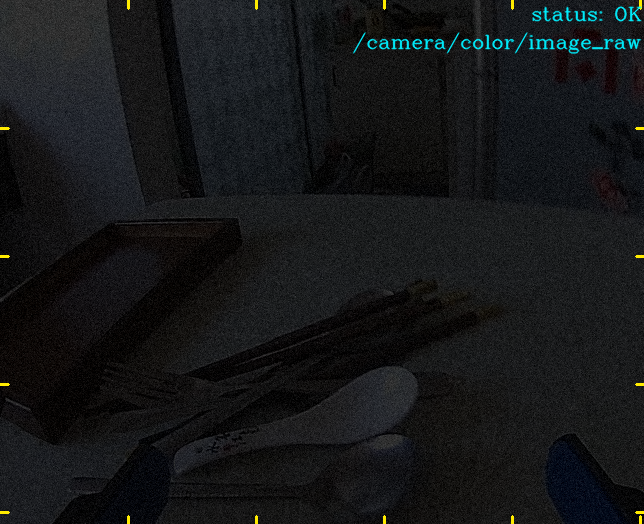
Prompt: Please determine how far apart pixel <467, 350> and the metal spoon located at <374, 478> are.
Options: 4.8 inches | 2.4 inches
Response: 4.8 inches

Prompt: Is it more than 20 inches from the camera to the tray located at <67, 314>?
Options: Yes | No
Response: No

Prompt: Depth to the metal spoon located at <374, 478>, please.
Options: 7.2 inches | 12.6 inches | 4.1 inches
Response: 7.2 inches

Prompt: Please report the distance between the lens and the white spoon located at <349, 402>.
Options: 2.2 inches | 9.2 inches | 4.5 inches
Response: 9.2 inches

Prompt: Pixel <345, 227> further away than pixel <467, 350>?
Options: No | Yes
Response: Yes

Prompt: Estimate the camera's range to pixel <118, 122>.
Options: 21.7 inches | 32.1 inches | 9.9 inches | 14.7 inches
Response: 32.1 inches

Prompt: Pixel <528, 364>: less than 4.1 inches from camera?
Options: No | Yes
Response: No

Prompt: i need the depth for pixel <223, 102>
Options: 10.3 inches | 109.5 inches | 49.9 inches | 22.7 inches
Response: 49.9 inches

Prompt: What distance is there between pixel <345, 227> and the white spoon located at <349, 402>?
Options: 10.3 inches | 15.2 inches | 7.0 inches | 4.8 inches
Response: 10.3 inches

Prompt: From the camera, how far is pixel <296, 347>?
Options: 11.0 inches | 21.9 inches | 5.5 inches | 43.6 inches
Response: 11.0 inches

